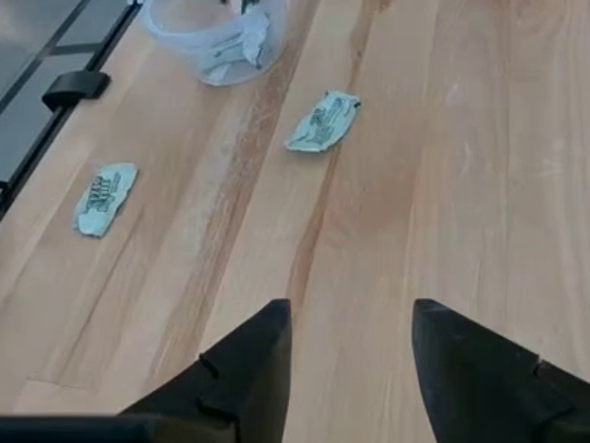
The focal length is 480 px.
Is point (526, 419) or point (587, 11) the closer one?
point (526, 419)

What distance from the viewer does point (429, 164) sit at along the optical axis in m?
0.26

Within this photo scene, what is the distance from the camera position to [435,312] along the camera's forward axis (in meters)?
0.10

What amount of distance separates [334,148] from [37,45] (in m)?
2.62

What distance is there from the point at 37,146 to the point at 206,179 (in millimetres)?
164

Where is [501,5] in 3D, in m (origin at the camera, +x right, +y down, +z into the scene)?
(0.139, -0.146, 0.325)

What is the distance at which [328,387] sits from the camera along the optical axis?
20.9cm

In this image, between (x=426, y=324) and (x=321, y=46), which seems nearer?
(x=426, y=324)

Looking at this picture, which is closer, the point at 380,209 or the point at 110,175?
the point at 380,209

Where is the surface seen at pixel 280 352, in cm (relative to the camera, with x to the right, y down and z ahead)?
(-0.2, 2.3, 8.5)

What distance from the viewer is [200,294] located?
256 mm

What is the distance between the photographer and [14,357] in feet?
0.87

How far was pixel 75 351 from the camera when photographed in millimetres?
257

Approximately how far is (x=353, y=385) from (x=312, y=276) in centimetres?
5.9

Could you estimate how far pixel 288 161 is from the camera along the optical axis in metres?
0.29

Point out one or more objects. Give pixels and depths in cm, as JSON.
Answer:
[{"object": "cup", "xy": [254, 32], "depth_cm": 31.7}]

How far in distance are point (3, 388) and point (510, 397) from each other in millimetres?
273

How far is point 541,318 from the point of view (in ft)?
0.66
